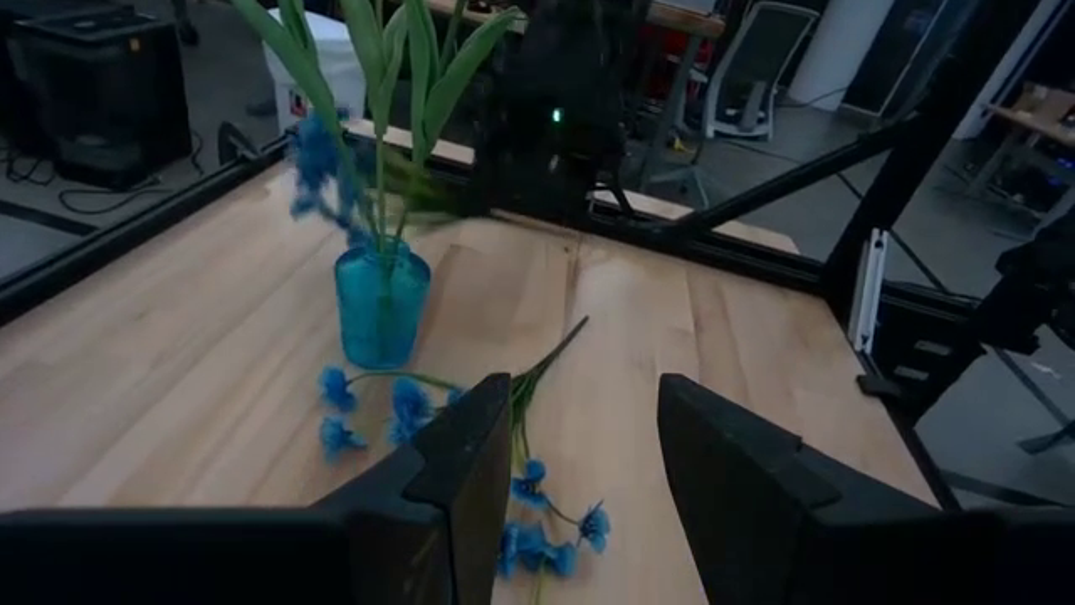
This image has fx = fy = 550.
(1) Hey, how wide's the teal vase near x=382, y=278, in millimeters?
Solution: about 62 mm
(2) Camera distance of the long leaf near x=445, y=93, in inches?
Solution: about 11.6 in
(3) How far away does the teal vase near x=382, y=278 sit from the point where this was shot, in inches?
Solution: about 15.5 in
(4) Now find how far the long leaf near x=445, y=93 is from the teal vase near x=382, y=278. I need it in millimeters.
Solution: about 150 mm
